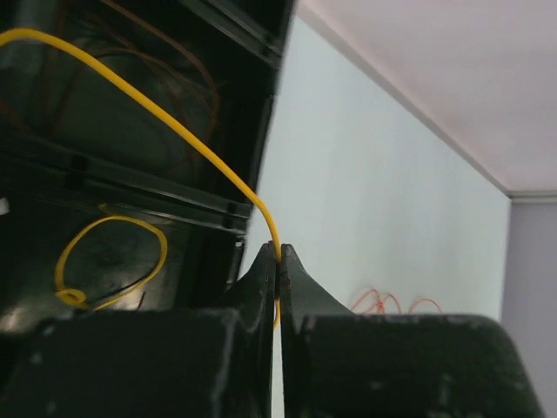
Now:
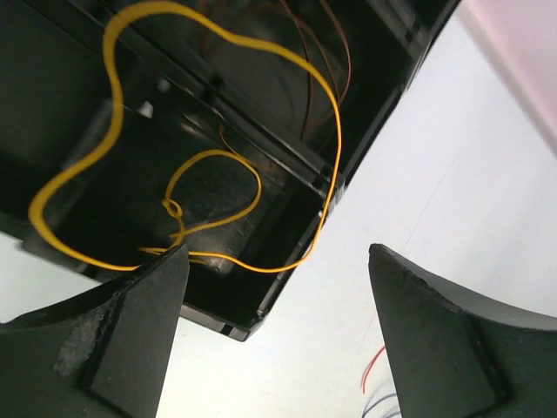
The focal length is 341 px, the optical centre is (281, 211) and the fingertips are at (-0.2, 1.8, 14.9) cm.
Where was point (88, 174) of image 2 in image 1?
out of view
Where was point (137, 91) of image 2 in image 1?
out of view
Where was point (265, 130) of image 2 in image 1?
[150, 191]
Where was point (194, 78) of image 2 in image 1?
[52, 169]
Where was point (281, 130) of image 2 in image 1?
[168, 184]
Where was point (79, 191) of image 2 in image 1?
out of view
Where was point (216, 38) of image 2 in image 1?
[58, 96]
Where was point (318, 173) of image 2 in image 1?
[224, 213]
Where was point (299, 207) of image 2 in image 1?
[216, 243]
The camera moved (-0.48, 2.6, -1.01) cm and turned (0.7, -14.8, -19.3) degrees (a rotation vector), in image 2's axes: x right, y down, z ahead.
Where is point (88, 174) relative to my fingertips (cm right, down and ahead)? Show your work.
Same point in image 1: out of view, so can't triangulate
Estimated depth ≈ 16.7 cm
Right of the camera = (x - centre x) · depth / focal length = (88 - 281) · 16.7 / 341 = -9.5 cm
Down from the camera = (y - centre y) · depth / focal length = (174 - 211) · 16.7 / 341 = -1.8 cm
From the fingertips = (right, down, depth) - fingertips = (-9.5, -1.8, 16.7) - (-0.2, 1.8, 14.9) = (-9.3, -3.6, 1.8) cm
Is that point where the fingertips would close? no
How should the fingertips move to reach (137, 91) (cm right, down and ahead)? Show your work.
Same point in image 1: out of view, so can't triangulate
Estimated depth ≈ 17.1 cm
Right of the camera = (x - centre x) · depth / focal length = (137 - 281) · 17.1 / 341 = -7.2 cm
Down from the camera = (y - centre y) · depth / focal length = (91 - 211) · 17.1 / 341 = -6.0 cm
From the fingertips = (right, down, depth) - fingertips = (-7.2, -6.0, 17.1) - (-0.2, 1.8, 14.9) = (-7.0, -7.8, 2.2) cm
Is that point where the fingertips would close? no
